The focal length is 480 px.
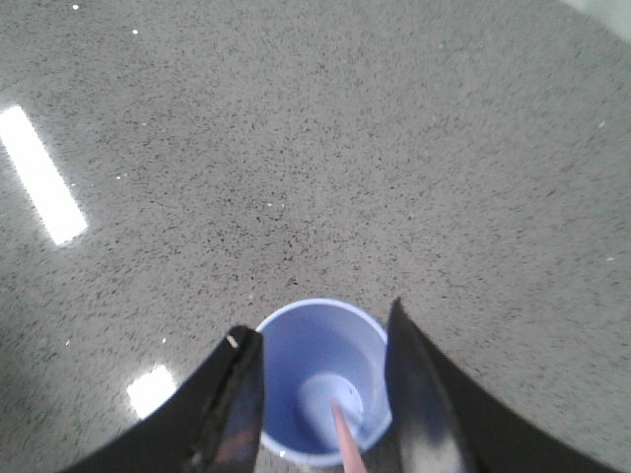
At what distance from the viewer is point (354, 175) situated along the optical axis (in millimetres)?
421

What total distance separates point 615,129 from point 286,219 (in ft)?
0.987

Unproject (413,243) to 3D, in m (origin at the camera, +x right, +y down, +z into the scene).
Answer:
(0.080, 0.015, 0.385)

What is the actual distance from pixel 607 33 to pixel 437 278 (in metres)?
0.329

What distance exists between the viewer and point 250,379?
0.101m

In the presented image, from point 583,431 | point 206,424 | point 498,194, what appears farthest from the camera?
point 498,194

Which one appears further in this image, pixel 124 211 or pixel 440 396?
pixel 124 211

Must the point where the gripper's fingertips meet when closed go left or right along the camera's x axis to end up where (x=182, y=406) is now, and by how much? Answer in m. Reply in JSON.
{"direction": "left", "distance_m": 0.024}

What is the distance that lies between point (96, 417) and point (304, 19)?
42.5 centimetres

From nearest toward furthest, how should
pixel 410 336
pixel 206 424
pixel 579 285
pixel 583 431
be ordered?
pixel 206 424, pixel 410 336, pixel 583 431, pixel 579 285

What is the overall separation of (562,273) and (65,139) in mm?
443

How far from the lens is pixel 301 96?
18.54 inches

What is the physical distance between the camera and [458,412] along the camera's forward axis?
7.4 centimetres

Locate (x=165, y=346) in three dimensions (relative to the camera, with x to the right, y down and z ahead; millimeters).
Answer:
(-107, 88, 353)

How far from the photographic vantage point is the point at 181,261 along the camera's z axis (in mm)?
387

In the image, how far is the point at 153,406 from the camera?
33.3 centimetres

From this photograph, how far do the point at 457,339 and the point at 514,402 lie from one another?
2.05 inches

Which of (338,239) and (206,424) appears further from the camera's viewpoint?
(338,239)

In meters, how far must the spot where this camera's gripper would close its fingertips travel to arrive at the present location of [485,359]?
0.258

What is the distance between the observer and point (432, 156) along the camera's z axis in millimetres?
427

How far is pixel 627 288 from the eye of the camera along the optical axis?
35.9 centimetres

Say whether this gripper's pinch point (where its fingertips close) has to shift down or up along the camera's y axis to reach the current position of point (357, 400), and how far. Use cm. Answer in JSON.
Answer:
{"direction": "down", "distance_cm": 8.5}

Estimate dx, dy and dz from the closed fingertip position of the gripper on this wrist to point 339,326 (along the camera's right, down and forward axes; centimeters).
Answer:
(1.2, 2.4, 15.2)

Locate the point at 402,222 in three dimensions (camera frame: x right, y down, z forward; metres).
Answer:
(0.074, -0.002, 0.395)

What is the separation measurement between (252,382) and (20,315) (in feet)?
1.117

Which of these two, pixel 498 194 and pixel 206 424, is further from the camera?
pixel 498 194

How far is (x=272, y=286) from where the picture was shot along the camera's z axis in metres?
0.372
